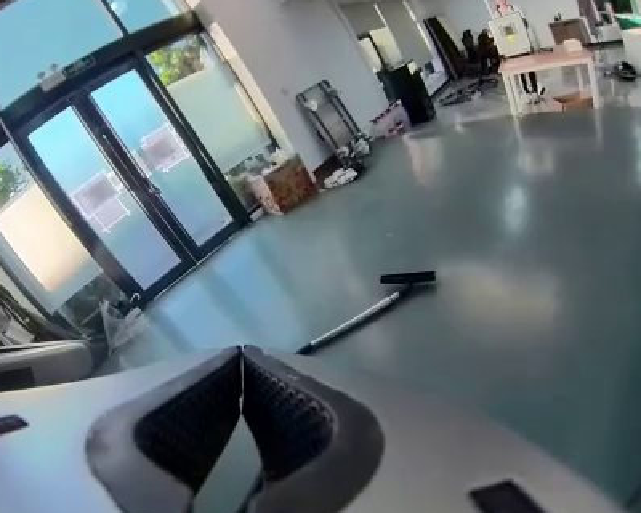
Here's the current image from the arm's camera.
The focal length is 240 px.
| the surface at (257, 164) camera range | 291.2 cm |
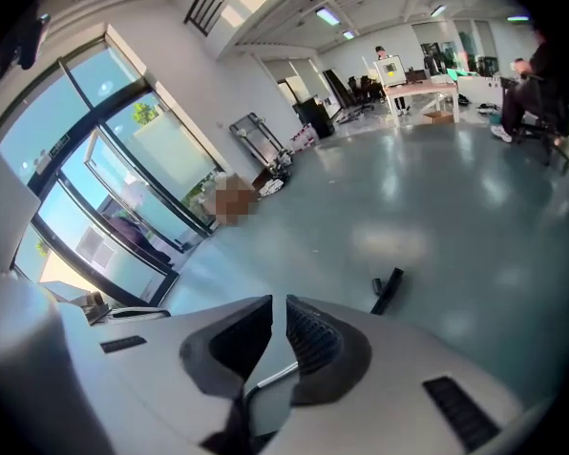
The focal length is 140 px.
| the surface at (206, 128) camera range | 171.9 cm |
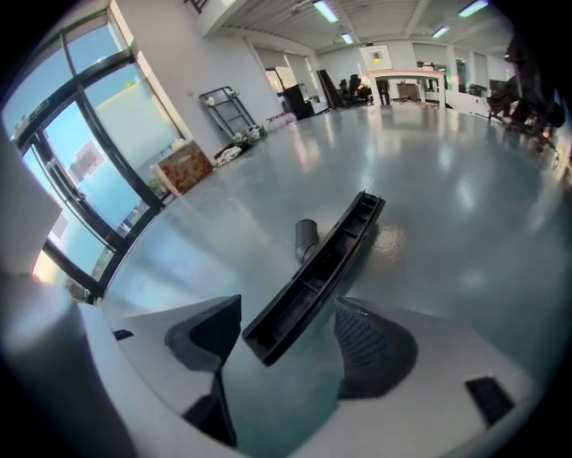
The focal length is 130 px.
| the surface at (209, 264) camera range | 33.6 cm |
